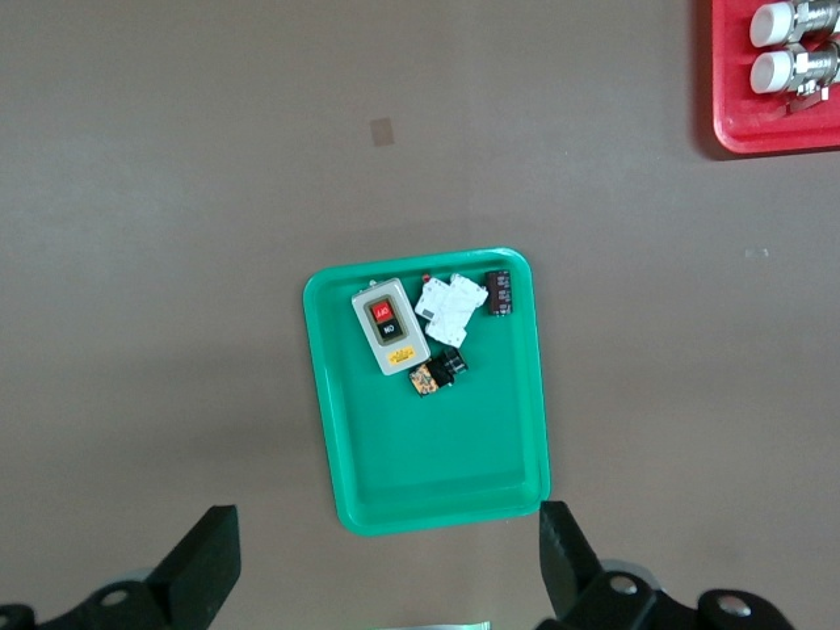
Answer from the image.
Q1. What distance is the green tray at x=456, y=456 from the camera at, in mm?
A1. approximately 640 mm

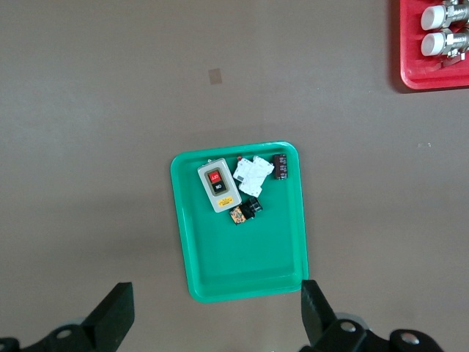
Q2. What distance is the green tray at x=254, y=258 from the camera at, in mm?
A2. approximately 636 mm

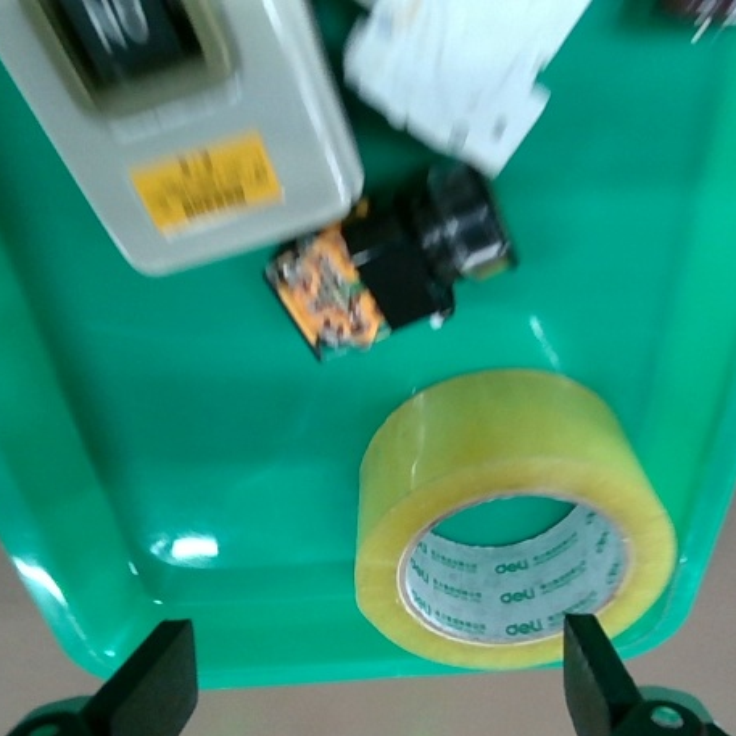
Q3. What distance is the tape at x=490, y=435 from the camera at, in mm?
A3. approximately 200 mm

